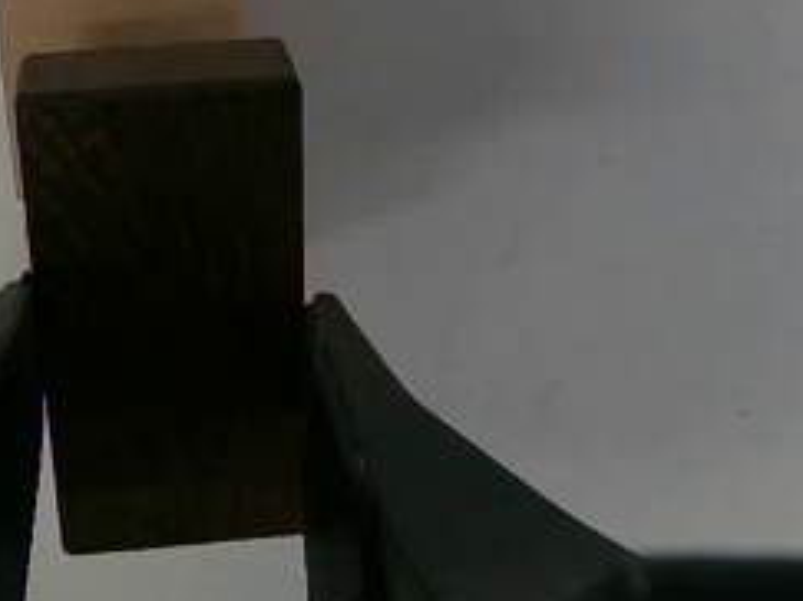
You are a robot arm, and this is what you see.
Side to side, the width of the dark brown wood block at (156, 150) is about 3 cm.
